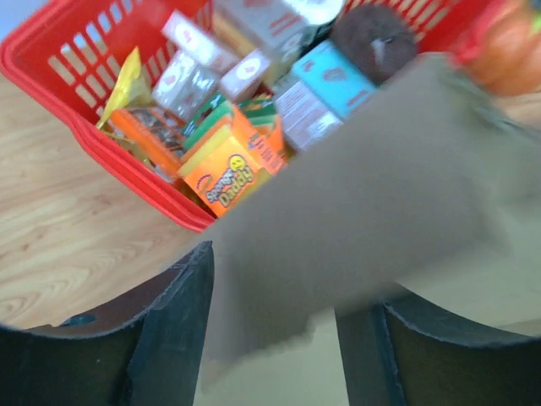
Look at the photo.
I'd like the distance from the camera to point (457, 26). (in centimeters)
43.7 centimeters

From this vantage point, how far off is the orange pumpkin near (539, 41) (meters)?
0.527 meters

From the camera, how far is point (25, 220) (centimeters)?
49.1 centimeters

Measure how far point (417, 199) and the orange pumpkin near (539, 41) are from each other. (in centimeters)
60.7 centimeters

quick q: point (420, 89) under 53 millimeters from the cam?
No

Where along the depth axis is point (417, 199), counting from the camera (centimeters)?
9.6 centimeters

